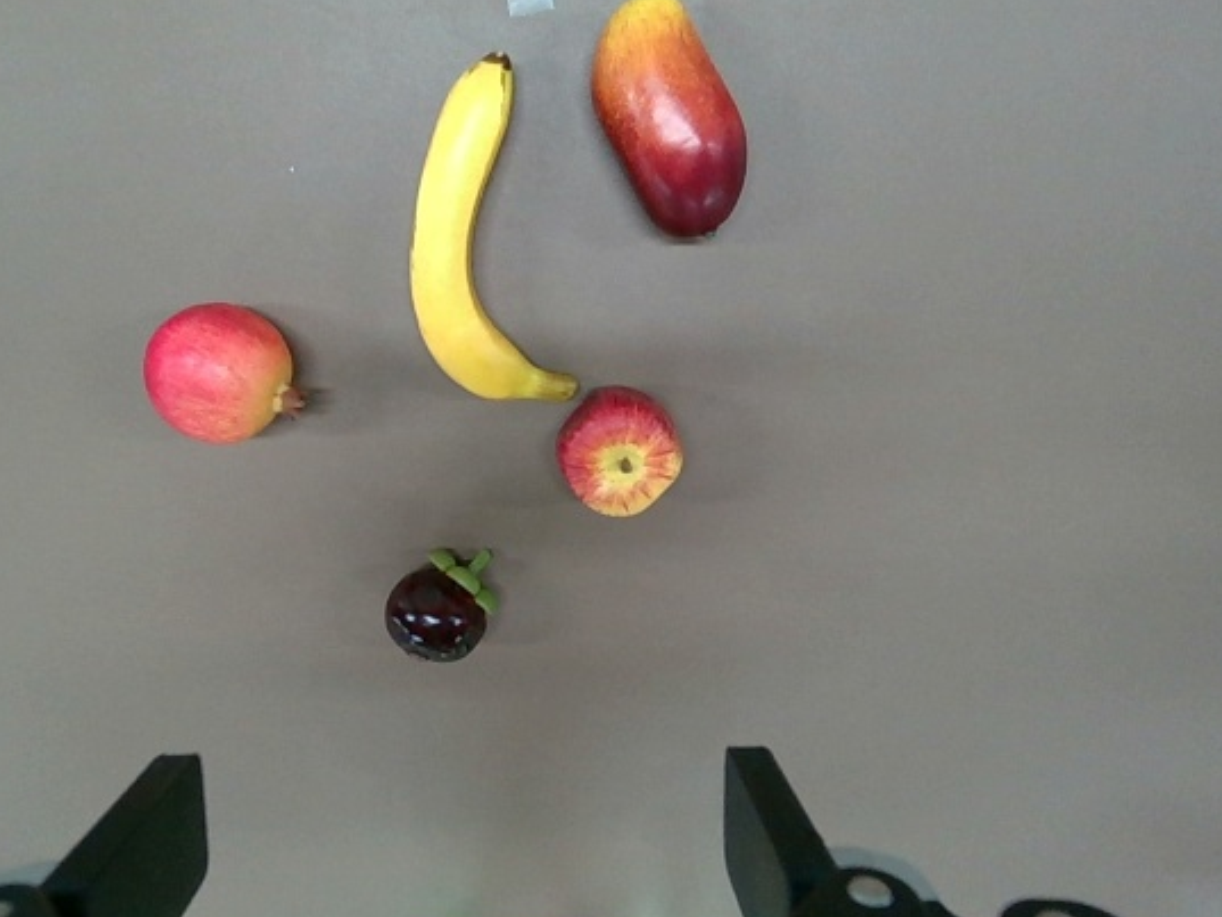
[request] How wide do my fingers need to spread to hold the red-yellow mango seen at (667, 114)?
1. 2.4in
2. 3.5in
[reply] 1
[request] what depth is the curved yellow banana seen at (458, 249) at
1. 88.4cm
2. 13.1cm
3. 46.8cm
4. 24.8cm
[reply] 3
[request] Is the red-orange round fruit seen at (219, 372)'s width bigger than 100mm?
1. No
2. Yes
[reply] 1
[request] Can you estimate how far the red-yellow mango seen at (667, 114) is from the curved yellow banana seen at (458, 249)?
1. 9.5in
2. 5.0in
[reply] 2
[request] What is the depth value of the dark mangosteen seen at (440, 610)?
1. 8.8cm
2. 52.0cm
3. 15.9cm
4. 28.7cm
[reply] 2
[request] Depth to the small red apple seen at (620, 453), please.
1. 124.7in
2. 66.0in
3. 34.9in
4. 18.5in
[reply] 4
